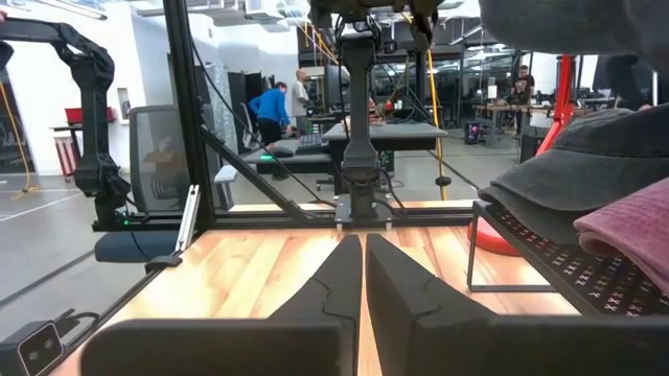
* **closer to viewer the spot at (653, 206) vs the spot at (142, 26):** spot at (653, 206)
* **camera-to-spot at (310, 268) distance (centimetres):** 58
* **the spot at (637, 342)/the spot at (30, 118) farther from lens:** spot at (30, 118)
